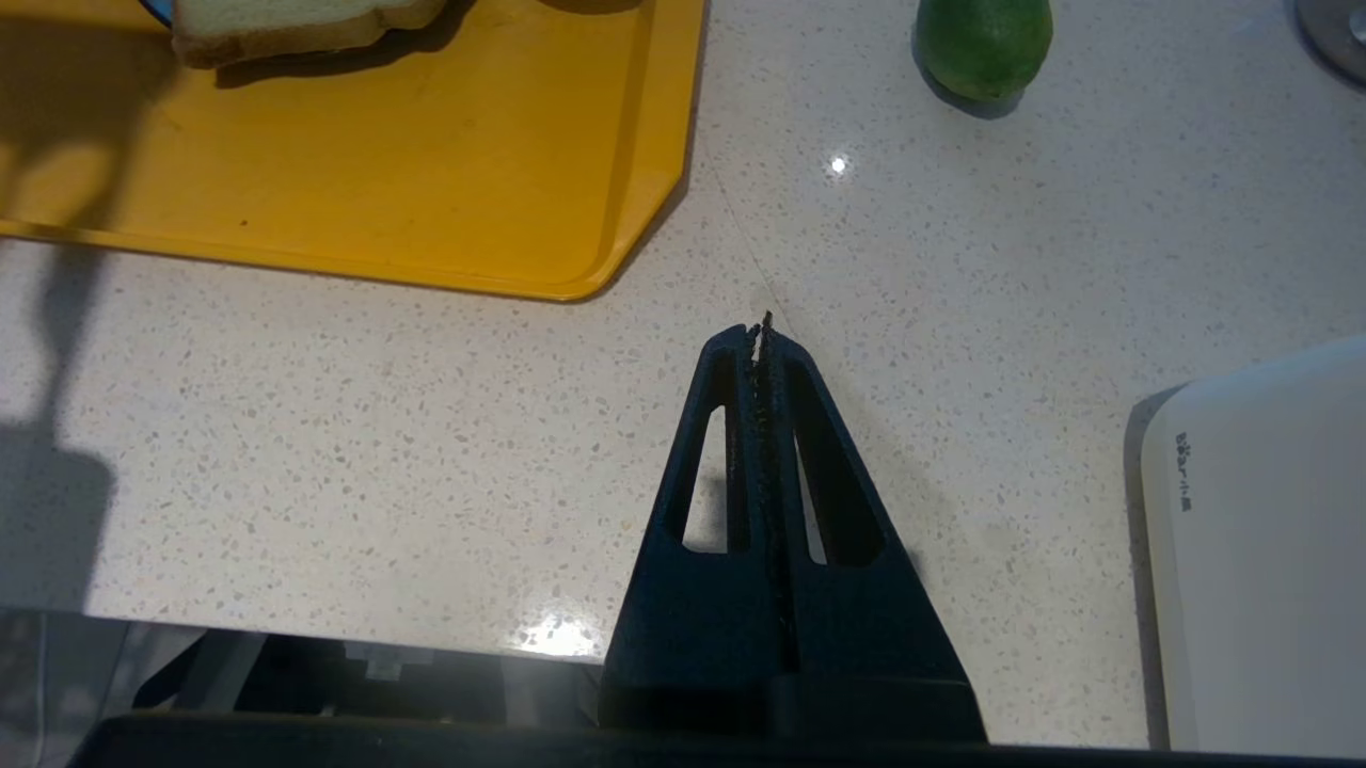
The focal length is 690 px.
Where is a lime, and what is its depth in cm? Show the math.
Position in the image: (982, 44)
Opposite edges: (919, 50), (1047, 50)
Span in pixels = 1047 - 919 = 128 px
Real span ~ 6.3 cm
Distance = focal length * real span / span in pixels = 690 * 6.3 / 128 = 34.0 cm
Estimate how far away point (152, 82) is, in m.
0.365
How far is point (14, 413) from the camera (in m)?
0.314
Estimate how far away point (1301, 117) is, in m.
0.407
